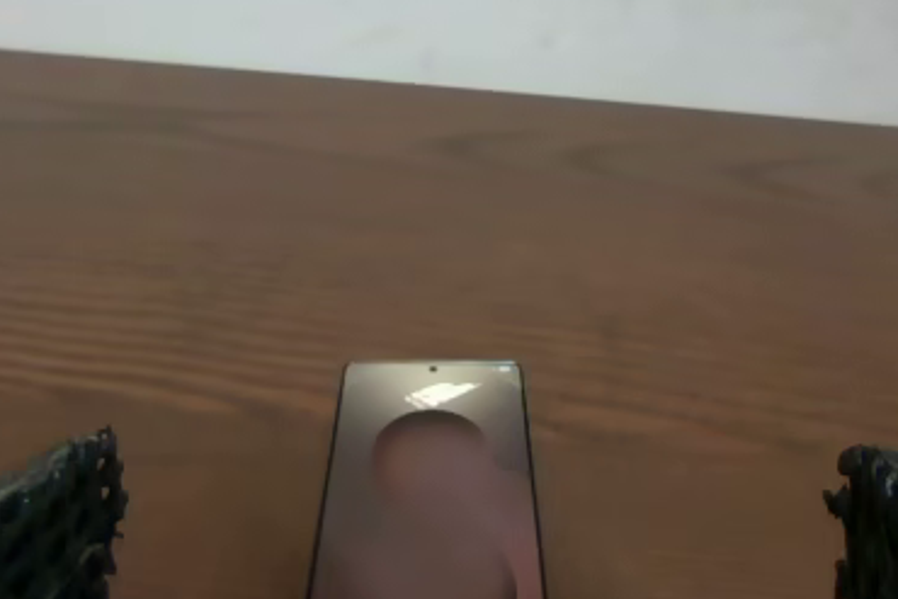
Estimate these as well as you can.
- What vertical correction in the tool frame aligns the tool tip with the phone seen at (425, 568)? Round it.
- Down by 0.15 m.
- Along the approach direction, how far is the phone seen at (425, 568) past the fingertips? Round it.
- 0.11 m.
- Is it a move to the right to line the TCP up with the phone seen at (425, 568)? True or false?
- false
